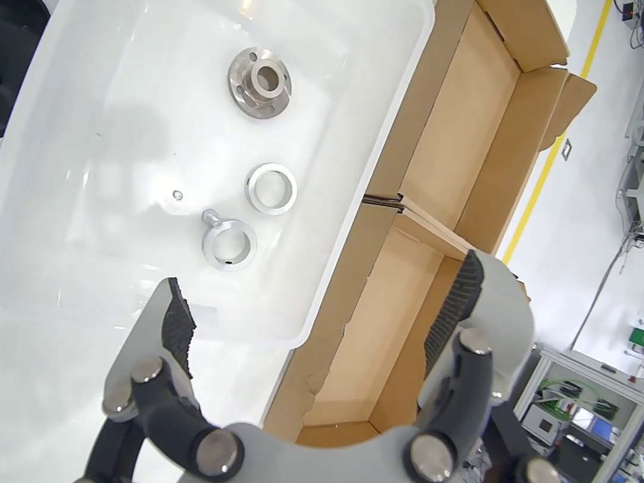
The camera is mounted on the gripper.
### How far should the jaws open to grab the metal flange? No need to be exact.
5 cm.

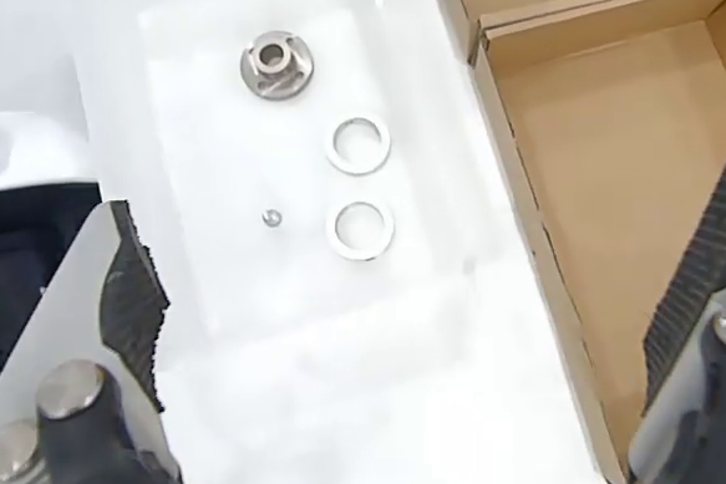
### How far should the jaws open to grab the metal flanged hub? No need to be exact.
6 cm.

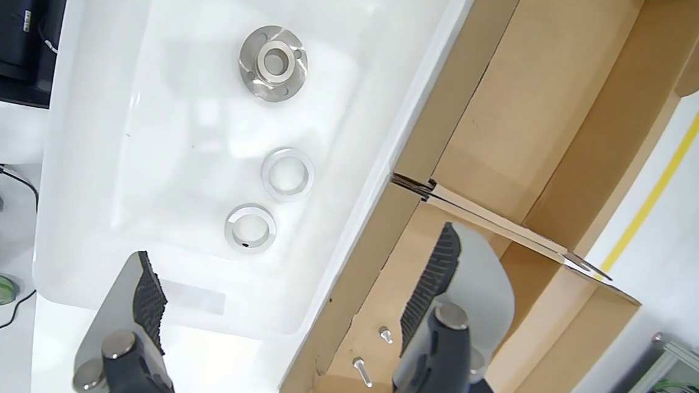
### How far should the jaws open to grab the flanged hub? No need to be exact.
6 cm.

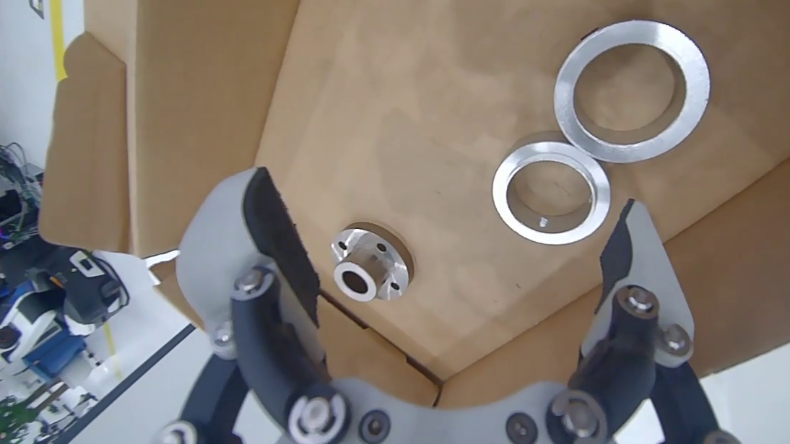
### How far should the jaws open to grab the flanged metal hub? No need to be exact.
5 cm.

